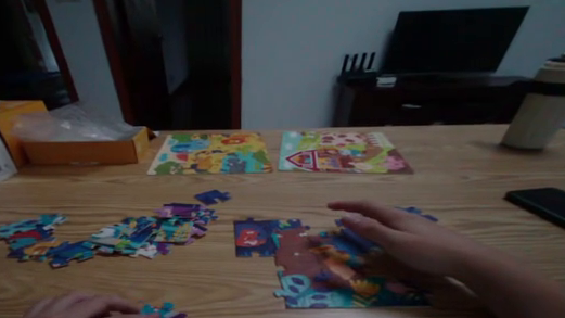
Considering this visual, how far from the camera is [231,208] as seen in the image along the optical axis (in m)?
0.49

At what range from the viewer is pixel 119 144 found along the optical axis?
0.65 m

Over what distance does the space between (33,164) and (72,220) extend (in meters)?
0.34

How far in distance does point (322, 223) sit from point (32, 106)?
0.66 m

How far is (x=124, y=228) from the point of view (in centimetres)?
40.6

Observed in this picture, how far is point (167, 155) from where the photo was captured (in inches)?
28.30

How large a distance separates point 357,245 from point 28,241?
409mm

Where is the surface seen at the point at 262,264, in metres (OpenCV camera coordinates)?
(-0.019, 0.151, 0.362)

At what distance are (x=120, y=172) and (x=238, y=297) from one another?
433 mm

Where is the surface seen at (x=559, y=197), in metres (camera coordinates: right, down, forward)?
(0.386, 0.080, 0.570)

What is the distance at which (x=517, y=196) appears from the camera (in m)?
0.57

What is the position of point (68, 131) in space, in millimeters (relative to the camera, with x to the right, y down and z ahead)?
(-368, -70, 577)

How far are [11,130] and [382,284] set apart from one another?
714 millimetres

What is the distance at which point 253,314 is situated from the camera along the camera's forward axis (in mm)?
279

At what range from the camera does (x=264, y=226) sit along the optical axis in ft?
1.46

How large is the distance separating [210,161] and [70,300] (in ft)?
1.61

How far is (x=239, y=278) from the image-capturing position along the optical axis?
13.07 inches

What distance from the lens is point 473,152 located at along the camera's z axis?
795 mm
